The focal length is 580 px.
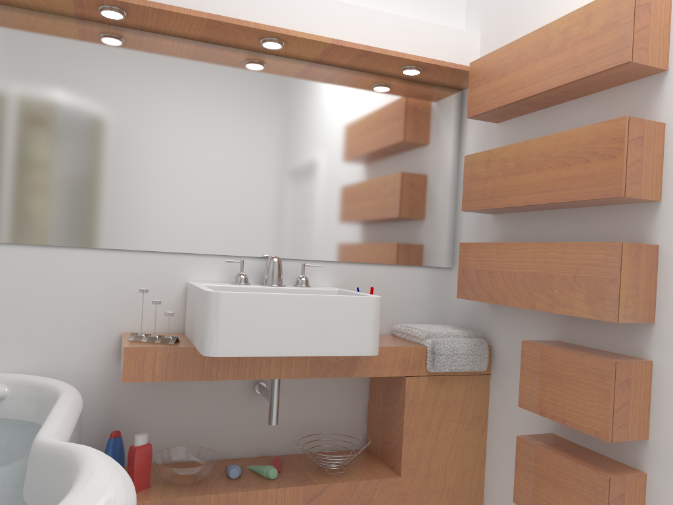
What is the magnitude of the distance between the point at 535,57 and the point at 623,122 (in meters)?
0.53

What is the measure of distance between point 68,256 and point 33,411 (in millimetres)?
590

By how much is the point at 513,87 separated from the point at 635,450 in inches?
53.7

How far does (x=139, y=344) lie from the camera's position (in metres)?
2.08

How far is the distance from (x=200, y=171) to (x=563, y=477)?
1.78 meters

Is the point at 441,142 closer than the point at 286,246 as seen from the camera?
No

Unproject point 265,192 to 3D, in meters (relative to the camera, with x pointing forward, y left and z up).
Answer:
(2.54, 0.31, 0.26)

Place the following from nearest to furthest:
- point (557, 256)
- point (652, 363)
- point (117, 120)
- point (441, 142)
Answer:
point (652, 363) < point (557, 256) < point (117, 120) < point (441, 142)

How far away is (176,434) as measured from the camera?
2429 millimetres

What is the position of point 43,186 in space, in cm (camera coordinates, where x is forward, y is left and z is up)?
(223, 112, 25)

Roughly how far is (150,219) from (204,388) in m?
0.74

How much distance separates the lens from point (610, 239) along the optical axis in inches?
78.6

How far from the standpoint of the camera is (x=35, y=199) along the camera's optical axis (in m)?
2.22

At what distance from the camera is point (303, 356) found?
205 centimetres

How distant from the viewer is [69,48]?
88.7 inches

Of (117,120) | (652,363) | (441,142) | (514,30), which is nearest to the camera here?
(652,363)

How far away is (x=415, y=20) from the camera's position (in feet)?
8.72

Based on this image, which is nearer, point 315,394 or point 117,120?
point 117,120

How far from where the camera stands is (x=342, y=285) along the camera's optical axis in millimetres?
2691

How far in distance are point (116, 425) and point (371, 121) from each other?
67.6 inches

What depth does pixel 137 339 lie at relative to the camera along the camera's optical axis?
216cm

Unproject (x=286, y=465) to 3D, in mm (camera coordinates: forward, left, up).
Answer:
(2469, 213, -901)

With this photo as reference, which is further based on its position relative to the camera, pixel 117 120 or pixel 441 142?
pixel 441 142
